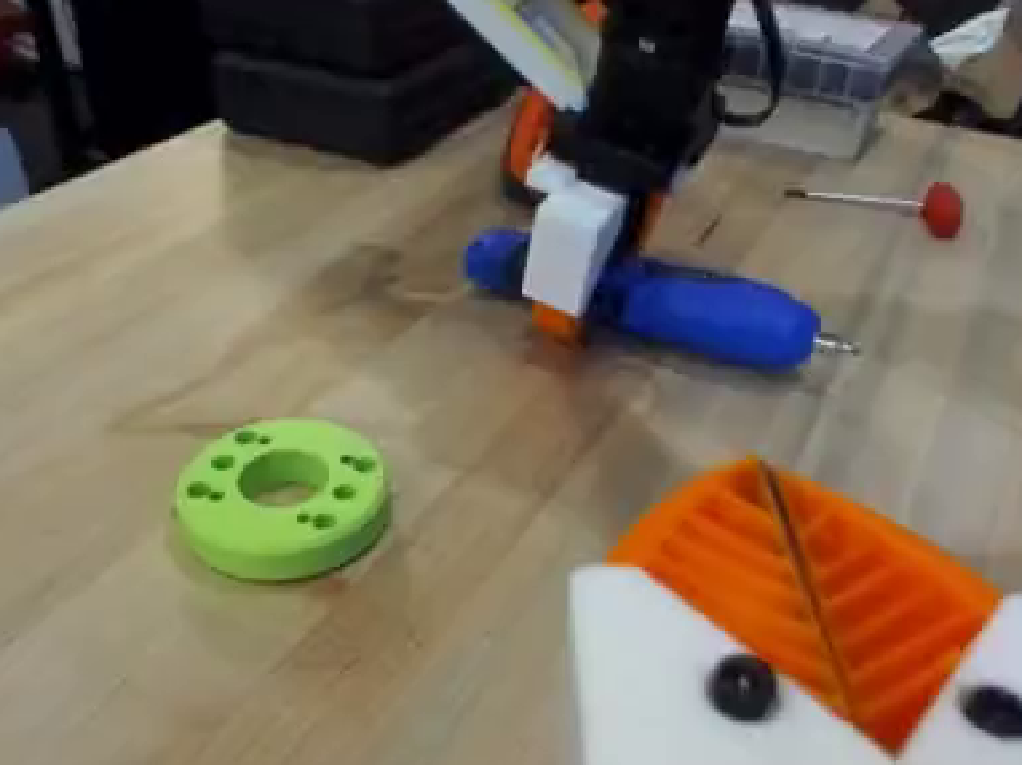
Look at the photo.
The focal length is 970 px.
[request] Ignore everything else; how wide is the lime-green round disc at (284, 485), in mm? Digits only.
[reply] 87
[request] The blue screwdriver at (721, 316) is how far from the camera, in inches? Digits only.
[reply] 20
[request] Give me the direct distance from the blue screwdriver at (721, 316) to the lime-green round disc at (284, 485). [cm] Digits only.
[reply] 24
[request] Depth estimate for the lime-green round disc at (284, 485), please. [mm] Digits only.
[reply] 433
